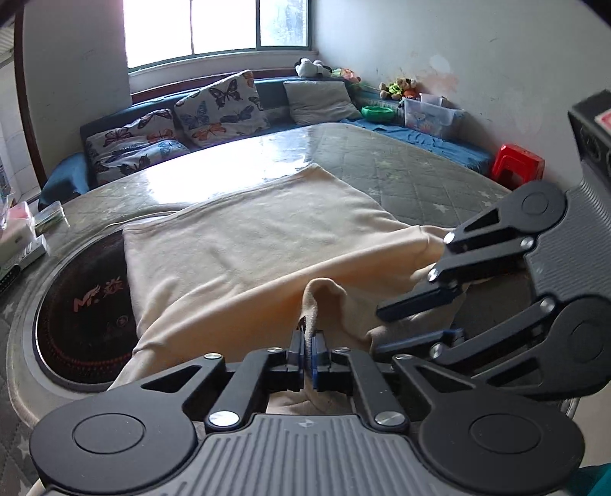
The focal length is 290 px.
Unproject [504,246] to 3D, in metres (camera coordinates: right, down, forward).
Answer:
(0.115, -0.003, 0.135)

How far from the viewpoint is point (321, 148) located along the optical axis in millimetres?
556

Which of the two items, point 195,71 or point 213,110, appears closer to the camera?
point 213,110

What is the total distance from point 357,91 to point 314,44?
1113mm

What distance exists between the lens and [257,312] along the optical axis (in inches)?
7.19

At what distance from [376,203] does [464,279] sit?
0.652ft

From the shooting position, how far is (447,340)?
0.455 feet

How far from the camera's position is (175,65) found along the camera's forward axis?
6.858 feet

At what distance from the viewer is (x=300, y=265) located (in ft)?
0.84

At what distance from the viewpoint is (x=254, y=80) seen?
2010 millimetres

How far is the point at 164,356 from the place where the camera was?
165mm

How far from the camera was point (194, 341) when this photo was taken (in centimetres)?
17.0

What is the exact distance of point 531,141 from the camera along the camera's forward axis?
1459 millimetres

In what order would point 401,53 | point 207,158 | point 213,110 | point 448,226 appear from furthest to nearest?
1. point 401,53
2. point 213,110
3. point 207,158
4. point 448,226

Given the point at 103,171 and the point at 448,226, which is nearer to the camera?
the point at 448,226

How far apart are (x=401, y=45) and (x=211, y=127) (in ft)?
5.97

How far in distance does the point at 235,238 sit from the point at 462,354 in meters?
0.24

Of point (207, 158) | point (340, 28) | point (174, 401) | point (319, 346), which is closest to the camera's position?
point (174, 401)

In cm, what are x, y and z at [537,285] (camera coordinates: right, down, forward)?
(11.7, 1.6, 10.7)

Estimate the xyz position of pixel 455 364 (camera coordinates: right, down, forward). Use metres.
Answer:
(0.077, 0.059, 0.123)

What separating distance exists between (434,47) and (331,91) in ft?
3.30

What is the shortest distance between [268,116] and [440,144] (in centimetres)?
133.8

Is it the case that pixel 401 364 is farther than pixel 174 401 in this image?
Yes
